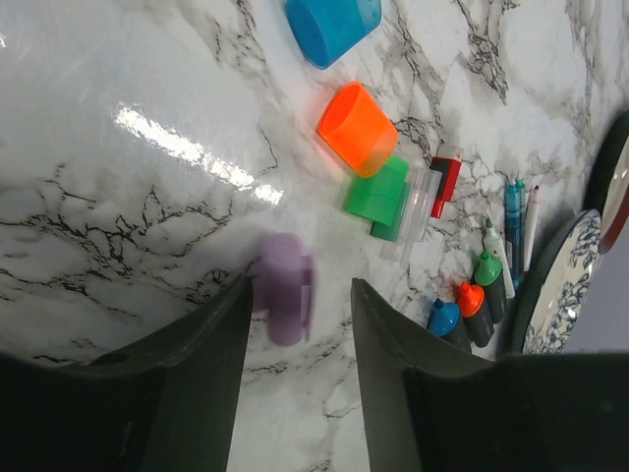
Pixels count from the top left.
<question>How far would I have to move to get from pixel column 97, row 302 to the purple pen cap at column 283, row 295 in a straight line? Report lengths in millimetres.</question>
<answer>73 mm</answer>
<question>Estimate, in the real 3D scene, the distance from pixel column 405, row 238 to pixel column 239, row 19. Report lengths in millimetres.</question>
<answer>129 mm</answer>
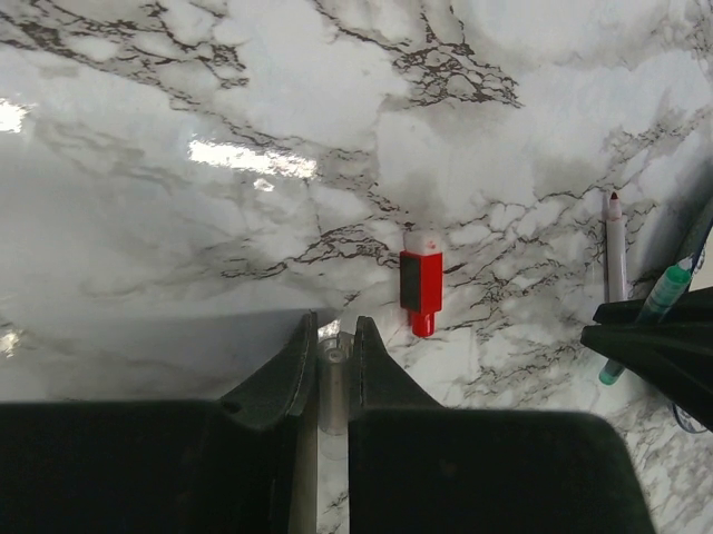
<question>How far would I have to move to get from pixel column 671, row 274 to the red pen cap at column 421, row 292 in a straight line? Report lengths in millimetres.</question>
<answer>107 mm</answer>
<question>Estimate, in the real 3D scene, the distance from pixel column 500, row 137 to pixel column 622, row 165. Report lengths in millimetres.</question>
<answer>105 mm</answer>
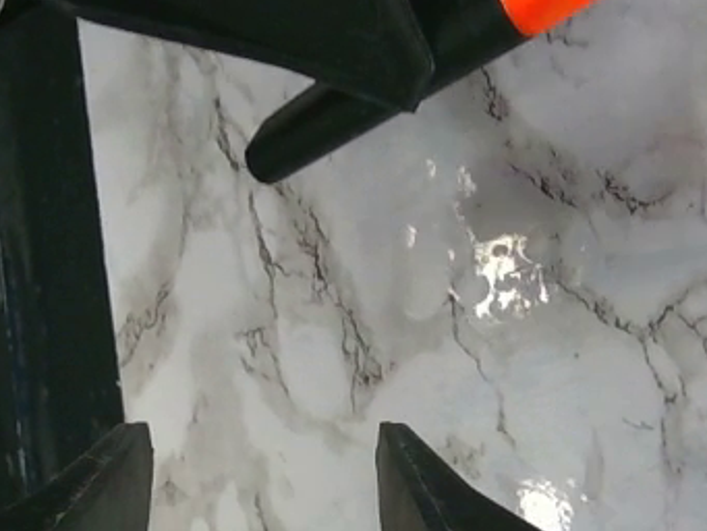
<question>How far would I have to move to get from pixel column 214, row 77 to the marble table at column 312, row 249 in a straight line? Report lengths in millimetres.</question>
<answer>80 mm</answer>
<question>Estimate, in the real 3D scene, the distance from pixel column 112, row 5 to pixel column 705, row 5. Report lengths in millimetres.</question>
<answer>163 mm</answer>
